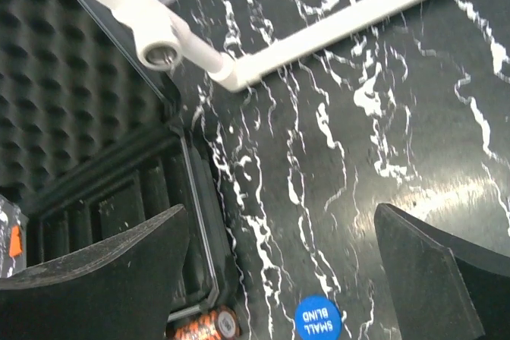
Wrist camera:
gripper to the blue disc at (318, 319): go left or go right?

Right.

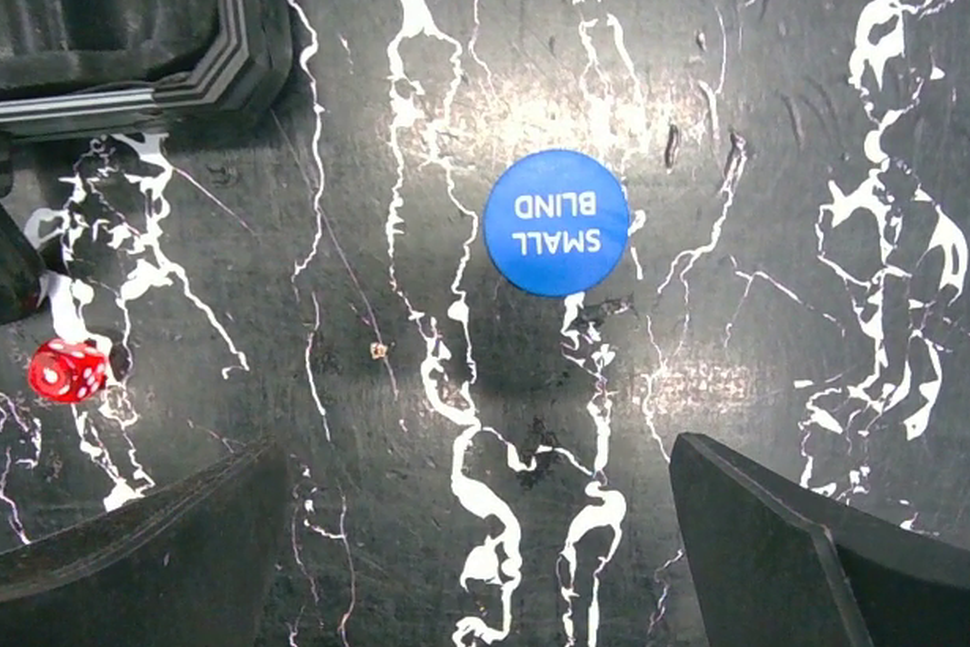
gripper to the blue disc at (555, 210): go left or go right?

Right.

